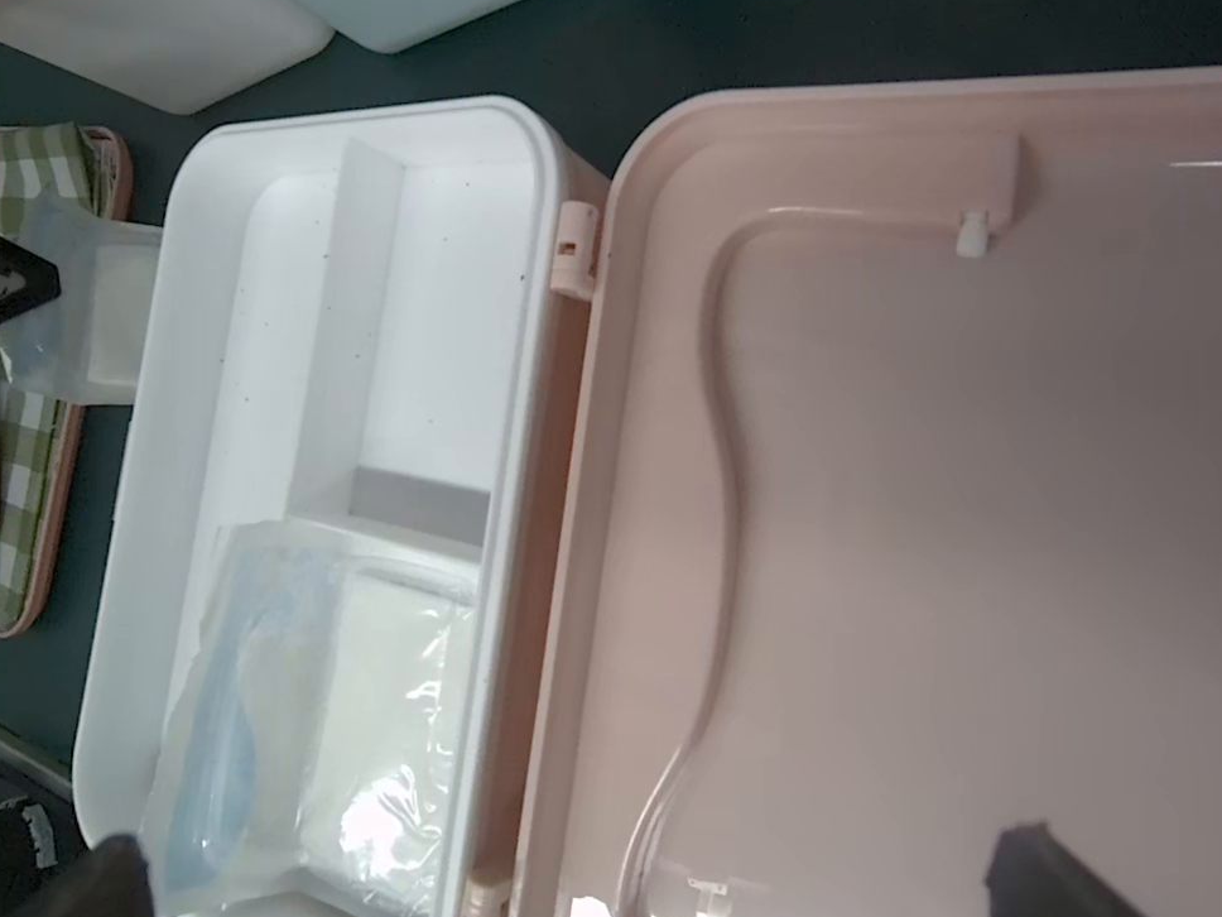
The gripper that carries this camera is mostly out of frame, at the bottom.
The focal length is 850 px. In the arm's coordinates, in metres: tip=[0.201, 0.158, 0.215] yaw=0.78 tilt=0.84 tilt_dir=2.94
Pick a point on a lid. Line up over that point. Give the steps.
Lid: pixel (1042, 433)
Spot straight below the gripper: (825, 748)
Error right in the image ≈ 0.047 m
Error up in the image ≈ 0.062 m
Image right, in the arm's axes = (cos(yaw), sin(yaw)) = (cos(0.78), sin(0.78)) = (0.711, 0.703)
Image up, in the arm's axes = (-sin(yaw), cos(yaw)) = (-0.703, 0.711)
Move = error right × image right + error up × image up = 0.047 × (0.711, 0.703) + 0.062 × (-0.703, 0.711) = (-0.010, 0.077) m
Goal = tip + move = (0.201, 0.158) + (-0.010, 0.077) = (0.191, 0.235) m
Distance to move = √((-0.010)² + 0.077²) = 0.078 m
Lined up before moving (within 0.02 m)? 0.078 ≥ 0.02, so no
